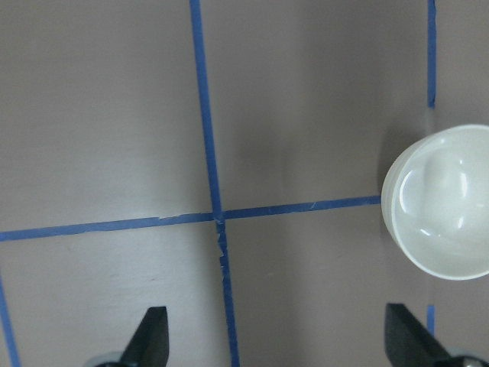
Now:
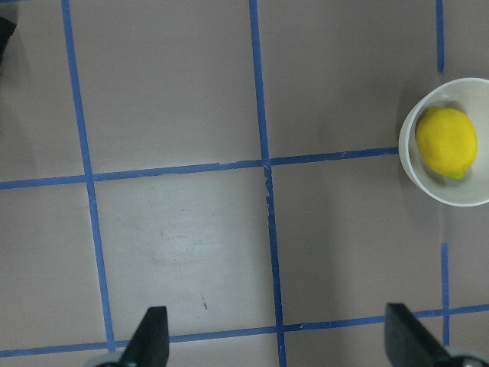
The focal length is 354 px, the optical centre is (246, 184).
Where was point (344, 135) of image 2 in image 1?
[315, 182]
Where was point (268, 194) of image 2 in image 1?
[222, 254]
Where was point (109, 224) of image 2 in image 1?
[18, 294]
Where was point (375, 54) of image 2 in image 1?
[355, 82]
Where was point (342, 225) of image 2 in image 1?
[312, 289]
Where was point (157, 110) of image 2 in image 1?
[75, 151]
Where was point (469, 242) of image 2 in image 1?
[458, 303]
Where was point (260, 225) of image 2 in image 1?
[212, 291]
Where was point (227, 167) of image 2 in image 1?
[168, 223]
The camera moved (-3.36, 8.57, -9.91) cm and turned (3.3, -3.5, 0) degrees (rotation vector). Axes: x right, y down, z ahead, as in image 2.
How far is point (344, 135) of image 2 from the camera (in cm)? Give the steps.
Same point in image 1: (315, 182)
Lens distortion: small
With the camera's turn undone = (315, 182) rotated by (-3.3, 3.5, 0) degrees = (338, 203)
Parallax in y = 203 - 135 = 68 px
Pixels from centre = 203 - 184 = 19 px
Depth = (focal length * move down - pixels from centre * move ahead) / parallax = (354 * 8.57 - 19 * (-9.91)) / 68 = (3033.78 - (-188.29)) / 68 = 3222.07 / 68 = 47.4 cm
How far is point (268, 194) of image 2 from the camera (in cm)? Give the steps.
Same point in image 1: (222, 254)
Lens distortion: small
With the camera's turn undone = (222, 254) rotated by (-3.3, 3.5, 0) degrees = (243, 275)
Parallax in y = 275 - 194 = 81 px
Pixels from centre = 275 - 184 = 91 px
Depth = (focal length * move down - pixels from centre * move ahead) / parallax = (354 * 8.57 - 91 * (-9.91)) / 81 = (3033.78 - (-901.81)) / 81 = 3935.59 / 81 = 48.6 cm
